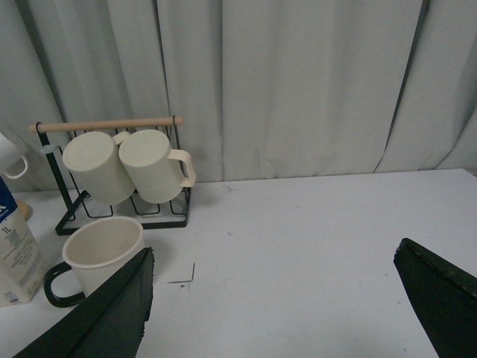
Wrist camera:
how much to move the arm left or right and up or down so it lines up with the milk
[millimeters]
291 millimeters to the left and 213 millimeters down to line up with the milk.
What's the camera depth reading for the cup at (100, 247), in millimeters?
Maybe 405 millimeters.
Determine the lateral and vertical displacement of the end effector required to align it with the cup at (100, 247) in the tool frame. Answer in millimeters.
Aligning the claw with the cup at (100, 247) in gripper coordinates takes 199 millimeters to the left and 210 millimeters down.
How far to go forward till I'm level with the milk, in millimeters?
202 millimeters ahead.
